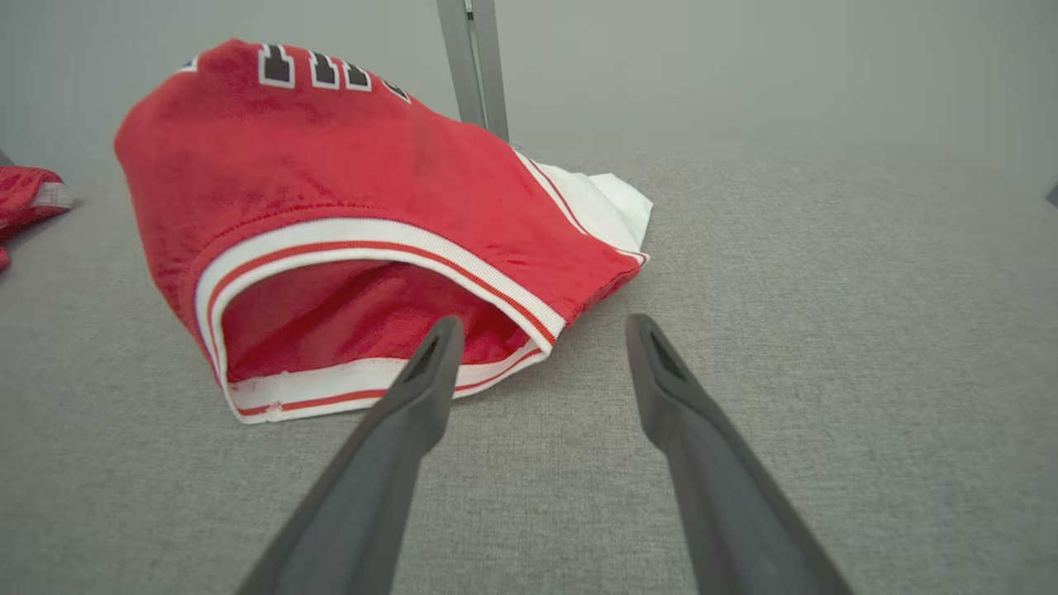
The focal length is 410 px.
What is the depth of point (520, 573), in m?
0.145
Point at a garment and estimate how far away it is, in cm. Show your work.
Position in the image: (347, 220)
Endpoints: (123, 168), (551, 351)
Size in the image = √((551 − 123)² + (351 − 168)²) = 465 px
Actual size ≈ 16.9 cm
Depth = focal length × actual size / size in the image = 410 × 16.9 / 465 = 14.9 cm
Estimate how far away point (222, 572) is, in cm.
15.1
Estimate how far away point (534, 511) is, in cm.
15.7
